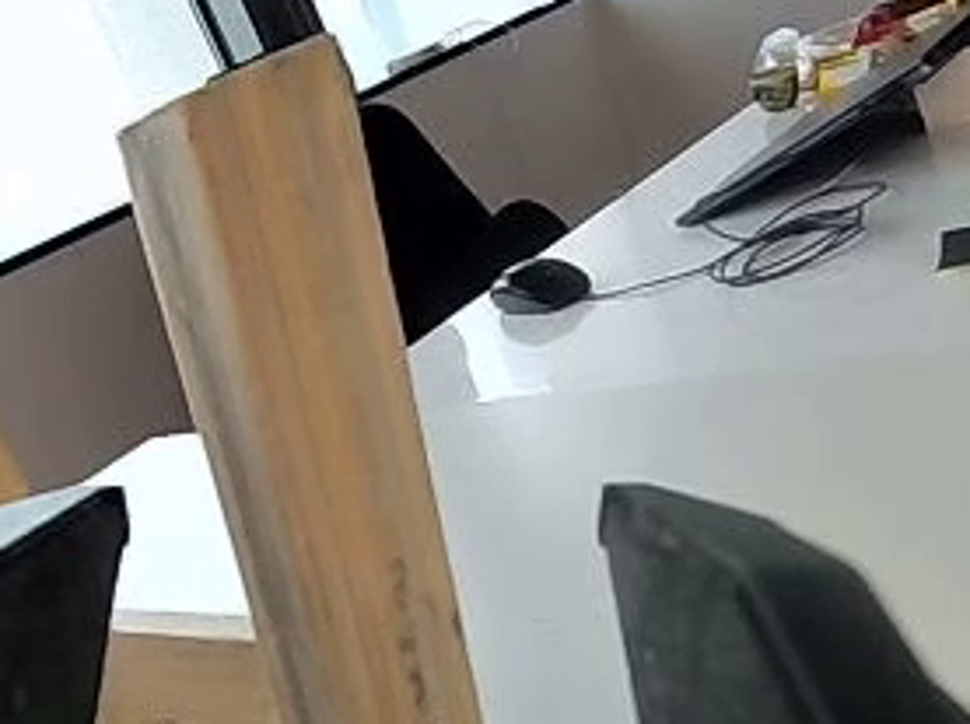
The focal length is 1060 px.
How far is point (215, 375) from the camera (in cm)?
15.8
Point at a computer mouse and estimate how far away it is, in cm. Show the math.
Location: (541, 288)
Edges: (499, 286), (590, 286)
Apparent span = 590 − 499 = 91 px
Physical span ≈ 7.9 cm
Depth = focal length × physical span / apparent span = 1060 × 7.9 / 91 = 92.0 cm
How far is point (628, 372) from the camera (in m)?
0.667
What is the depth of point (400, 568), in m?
0.176
